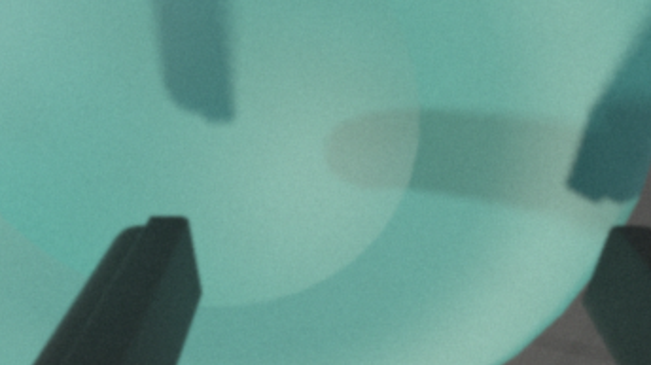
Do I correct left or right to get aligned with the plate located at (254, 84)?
left

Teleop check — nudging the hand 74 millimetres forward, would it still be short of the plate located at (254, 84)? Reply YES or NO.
NO

